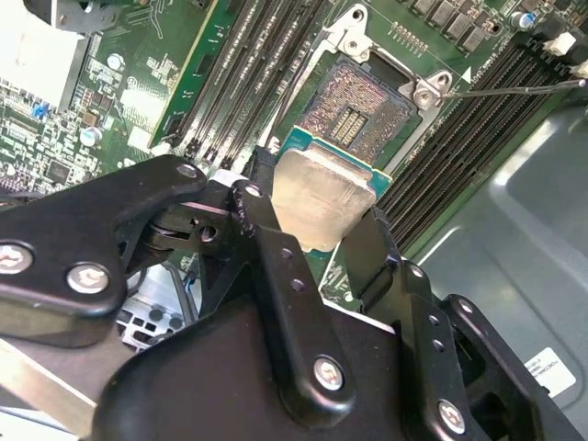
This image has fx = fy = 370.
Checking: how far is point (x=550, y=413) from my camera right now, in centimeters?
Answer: 8.5 centimeters
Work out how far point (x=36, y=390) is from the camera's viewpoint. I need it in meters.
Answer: 0.055 meters
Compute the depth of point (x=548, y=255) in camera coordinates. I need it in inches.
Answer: 6.4 inches
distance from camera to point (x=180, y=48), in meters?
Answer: 0.183 meters
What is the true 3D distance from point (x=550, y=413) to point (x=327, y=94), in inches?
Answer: 6.3 inches
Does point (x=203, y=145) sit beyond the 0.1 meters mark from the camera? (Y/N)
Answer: Y
